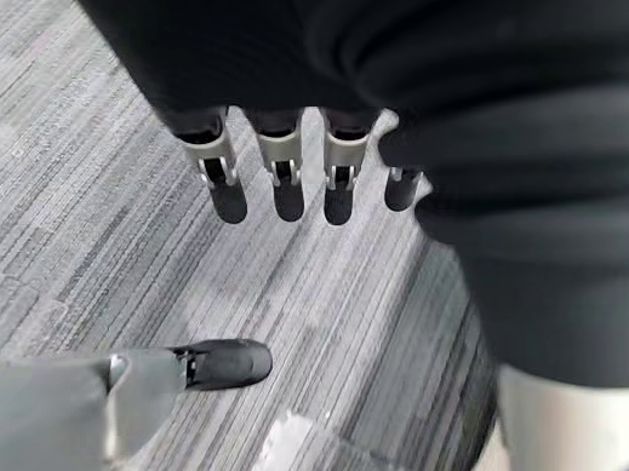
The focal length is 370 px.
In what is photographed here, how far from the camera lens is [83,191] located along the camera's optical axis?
52.1cm

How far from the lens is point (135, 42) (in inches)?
2.92

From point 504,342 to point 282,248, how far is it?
476 millimetres

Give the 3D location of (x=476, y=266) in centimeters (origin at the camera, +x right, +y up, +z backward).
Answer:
(3.0, -0.6, -6.7)

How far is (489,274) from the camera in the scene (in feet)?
0.214

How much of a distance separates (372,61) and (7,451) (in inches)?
5.83

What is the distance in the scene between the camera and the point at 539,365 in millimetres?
64

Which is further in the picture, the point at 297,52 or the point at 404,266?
the point at 404,266

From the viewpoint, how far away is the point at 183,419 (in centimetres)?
46.1

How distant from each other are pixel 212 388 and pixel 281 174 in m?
0.378

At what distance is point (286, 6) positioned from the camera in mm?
63

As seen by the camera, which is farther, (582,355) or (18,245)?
(18,245)

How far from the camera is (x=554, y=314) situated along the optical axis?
0.196 feet

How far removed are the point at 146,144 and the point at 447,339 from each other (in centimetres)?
53.2

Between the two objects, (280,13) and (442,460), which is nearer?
(280,13)

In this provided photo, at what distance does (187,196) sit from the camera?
1.761 ft

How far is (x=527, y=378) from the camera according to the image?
0.067 metres

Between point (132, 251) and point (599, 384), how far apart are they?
1.757 feet

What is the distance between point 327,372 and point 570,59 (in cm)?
49.8

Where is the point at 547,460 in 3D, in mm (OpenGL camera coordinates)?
(43, -42, -66)

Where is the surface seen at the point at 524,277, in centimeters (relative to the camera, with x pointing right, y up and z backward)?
(3.5, -0.7, -6.1)
